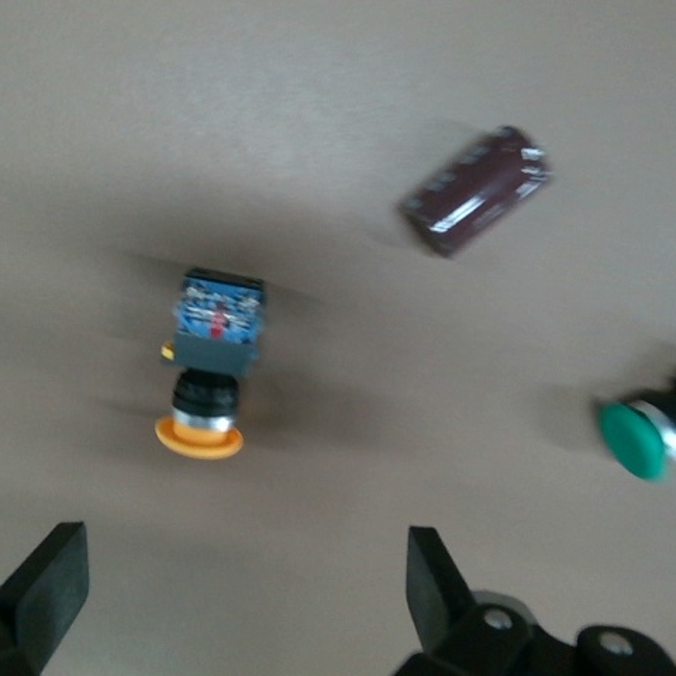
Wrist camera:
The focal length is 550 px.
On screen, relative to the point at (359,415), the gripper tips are lower.
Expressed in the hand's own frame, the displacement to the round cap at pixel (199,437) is 1 inch left, 0 inches up and 3 inches forward.
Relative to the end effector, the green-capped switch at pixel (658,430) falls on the right.
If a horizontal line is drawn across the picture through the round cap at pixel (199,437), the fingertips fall below it.
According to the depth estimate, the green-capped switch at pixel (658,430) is 10 inches from the camera.
